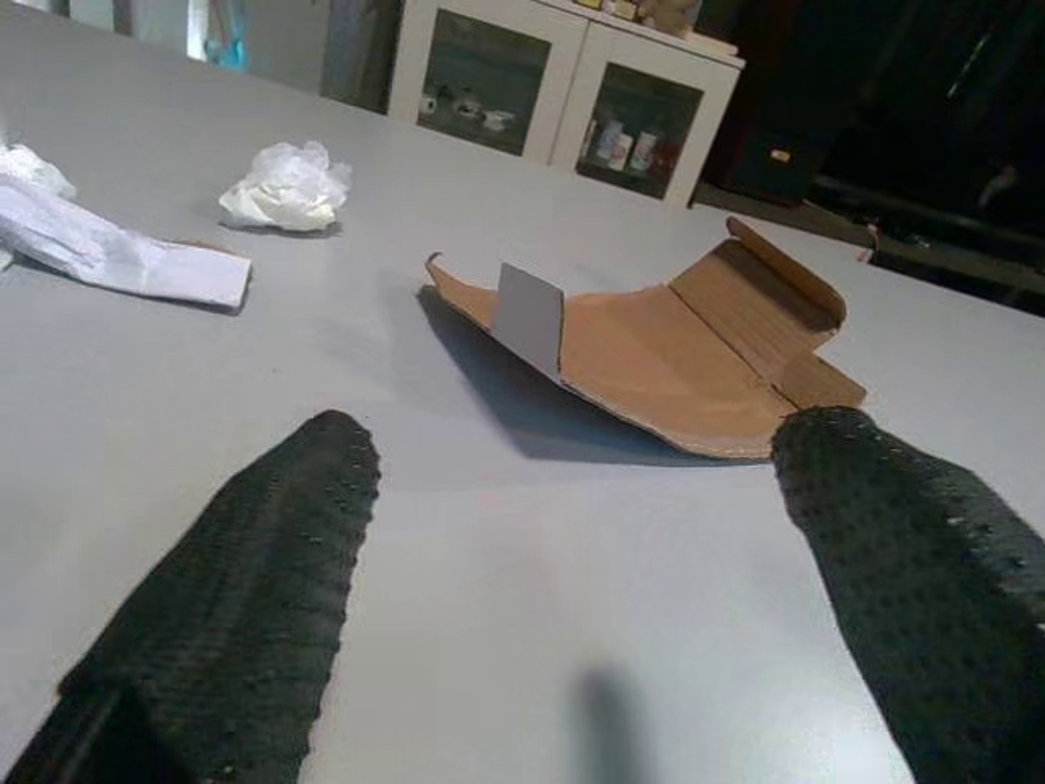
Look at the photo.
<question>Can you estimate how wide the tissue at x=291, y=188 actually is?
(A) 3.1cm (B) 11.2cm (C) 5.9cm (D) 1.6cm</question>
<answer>C</answer>
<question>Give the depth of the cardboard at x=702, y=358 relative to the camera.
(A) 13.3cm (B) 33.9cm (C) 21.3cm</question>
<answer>B</answer>
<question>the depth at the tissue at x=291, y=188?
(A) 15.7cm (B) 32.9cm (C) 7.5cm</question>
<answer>B</answer>
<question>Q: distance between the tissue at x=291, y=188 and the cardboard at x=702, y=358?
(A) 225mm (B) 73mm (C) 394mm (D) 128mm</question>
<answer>A</answer>
